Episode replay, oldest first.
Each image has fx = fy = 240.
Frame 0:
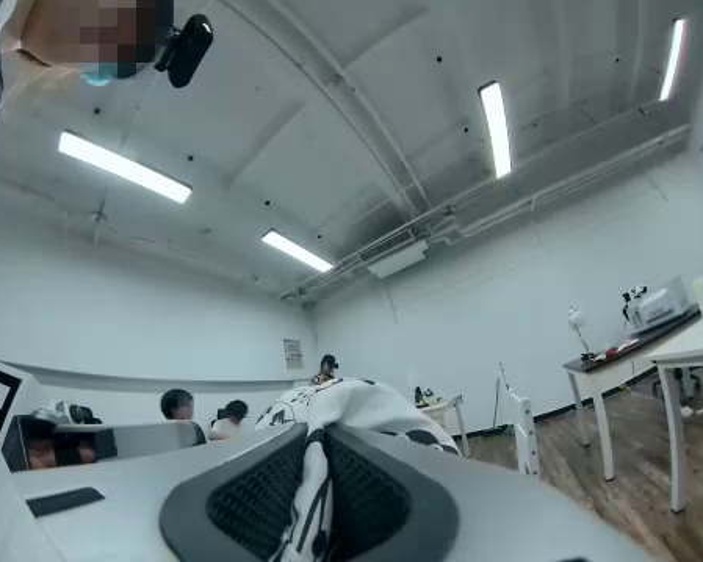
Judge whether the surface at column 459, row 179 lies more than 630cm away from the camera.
No

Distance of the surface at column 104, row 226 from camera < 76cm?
No

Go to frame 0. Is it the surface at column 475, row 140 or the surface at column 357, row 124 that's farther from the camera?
The surface at column 475, row 140

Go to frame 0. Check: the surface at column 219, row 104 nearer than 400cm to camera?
Yes

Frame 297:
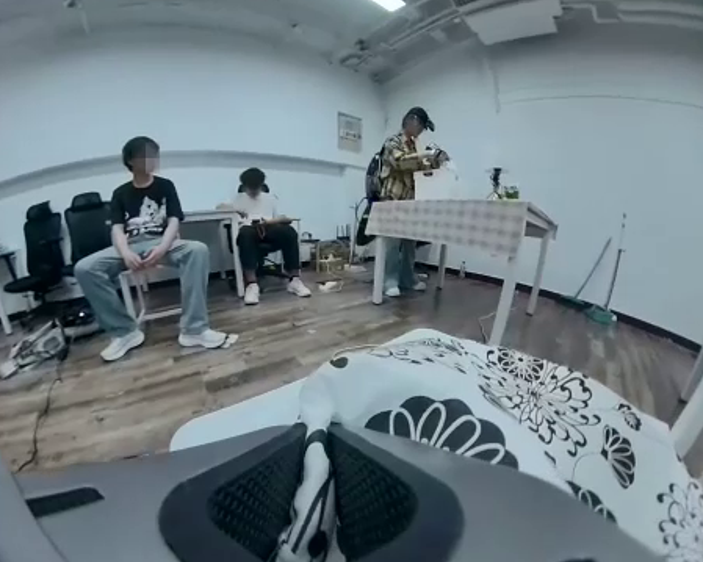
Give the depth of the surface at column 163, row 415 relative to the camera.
59cm

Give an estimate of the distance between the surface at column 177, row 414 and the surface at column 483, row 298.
243cm

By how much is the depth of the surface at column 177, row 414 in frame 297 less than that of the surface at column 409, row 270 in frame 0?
362cm

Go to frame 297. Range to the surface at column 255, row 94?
230cm

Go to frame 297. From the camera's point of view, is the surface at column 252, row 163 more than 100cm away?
Yes

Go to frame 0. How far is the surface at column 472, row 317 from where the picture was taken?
346cm

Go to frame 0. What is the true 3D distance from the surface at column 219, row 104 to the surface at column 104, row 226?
198cm

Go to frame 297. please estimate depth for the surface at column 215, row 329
130cm

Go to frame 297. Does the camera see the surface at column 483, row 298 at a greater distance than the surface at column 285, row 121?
No

